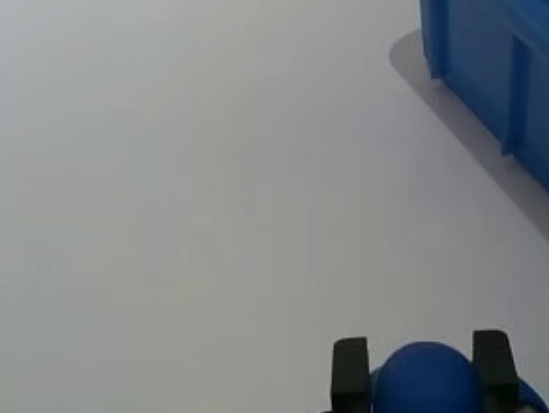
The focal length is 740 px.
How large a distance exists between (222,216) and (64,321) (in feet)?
0.179

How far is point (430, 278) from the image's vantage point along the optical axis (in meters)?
0.216

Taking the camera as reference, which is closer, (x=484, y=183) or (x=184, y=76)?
(x=484, y=183)

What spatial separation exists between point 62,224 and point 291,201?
2.91 inches

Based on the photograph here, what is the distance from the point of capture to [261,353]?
0.697ft

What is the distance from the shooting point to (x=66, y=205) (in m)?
0.257

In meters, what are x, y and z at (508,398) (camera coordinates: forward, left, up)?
(0.156, -0.049, -0.040)

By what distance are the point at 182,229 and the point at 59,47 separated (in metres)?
0.115

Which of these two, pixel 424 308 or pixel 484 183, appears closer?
pixel 424 308

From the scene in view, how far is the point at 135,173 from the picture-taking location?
26.2cm

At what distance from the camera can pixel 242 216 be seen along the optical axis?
24.3cm

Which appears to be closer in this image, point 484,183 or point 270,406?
point 270,406

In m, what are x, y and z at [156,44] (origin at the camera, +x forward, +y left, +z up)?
(0.304, 0.047, 0.066)

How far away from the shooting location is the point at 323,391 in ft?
0.664

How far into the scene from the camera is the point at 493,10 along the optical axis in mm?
185

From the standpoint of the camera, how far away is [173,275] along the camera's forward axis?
23.4 cm

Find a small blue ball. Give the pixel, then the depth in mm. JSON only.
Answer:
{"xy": [430, 408], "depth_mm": 160}

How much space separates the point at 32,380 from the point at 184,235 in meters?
0.058
